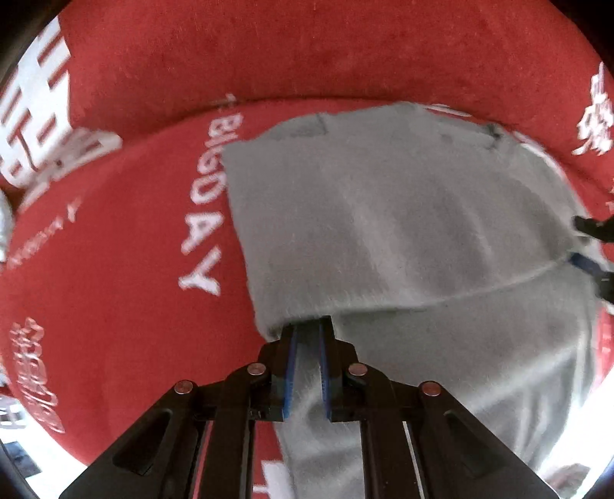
Can you tell if the spot at (493, 224) is closer to the camera than the spot at (375, 342)? True or false? False
How much distance separates the camera from the spot at (231, 294)? A rough figure will do. Roughly 6 inches
Report the depth value at the spot at (311, 142). A rough figure will do. Roughly 7 inches
How far away does the spot at (347, 266) sit from the point where this was shot? A rough figure will do. Roughly 6 inches
which is nearer, the spot at (407, 389) or the spot at (193, 208) The spot at (407, 389)
Please compute the straight-line distance between the spot at (493, 224) and the spot at (231, 294). A rough figure will do. Roughly 9 inches
